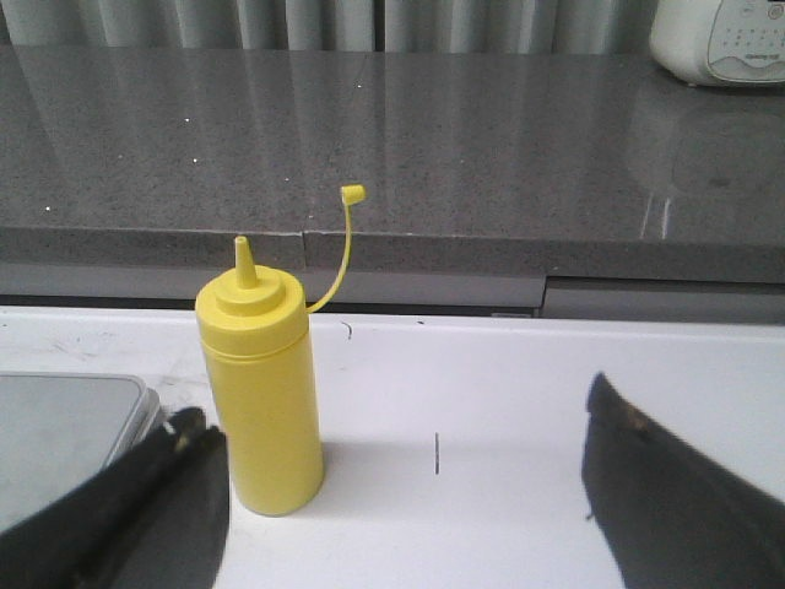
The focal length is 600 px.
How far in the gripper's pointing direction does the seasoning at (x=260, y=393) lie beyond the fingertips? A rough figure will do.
It's 0.20 metres.

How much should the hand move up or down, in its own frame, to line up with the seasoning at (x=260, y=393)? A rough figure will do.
Move the gripper 0.11 metres down.

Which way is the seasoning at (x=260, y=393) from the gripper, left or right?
That's left.

